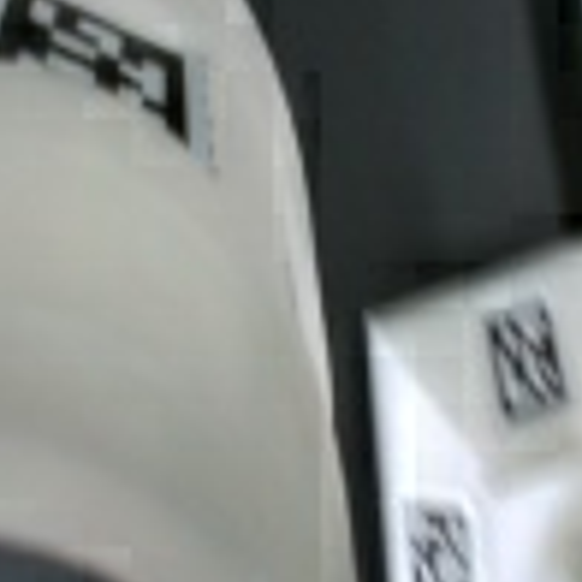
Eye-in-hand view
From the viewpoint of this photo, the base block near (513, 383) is 28.7cm away.
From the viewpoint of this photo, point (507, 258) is 30.1cm away.
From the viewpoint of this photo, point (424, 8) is 28.7cm away.
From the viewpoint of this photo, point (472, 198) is 29.7cm away.
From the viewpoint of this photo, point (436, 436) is 28.8cm away.
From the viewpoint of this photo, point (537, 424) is 28.4cm away.
